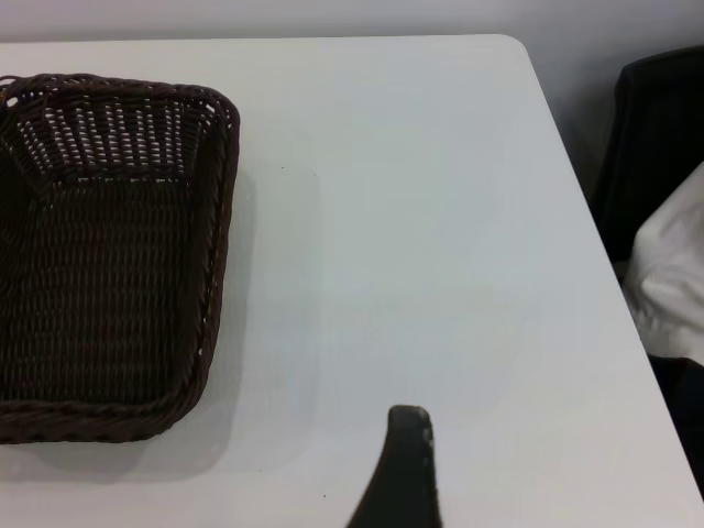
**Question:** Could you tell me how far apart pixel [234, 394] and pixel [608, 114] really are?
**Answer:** Approx. 27.5 inches.

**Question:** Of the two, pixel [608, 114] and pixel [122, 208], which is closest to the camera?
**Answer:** Pixel [122, 208].

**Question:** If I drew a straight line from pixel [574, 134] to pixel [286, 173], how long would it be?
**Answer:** Approx. 20.7 inches.

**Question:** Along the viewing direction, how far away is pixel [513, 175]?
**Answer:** Approx. 24.7 inches.

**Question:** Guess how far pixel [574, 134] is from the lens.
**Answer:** Approx. 37.9 inches.

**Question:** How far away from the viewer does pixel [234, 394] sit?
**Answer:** Approx. 19.4 inches.

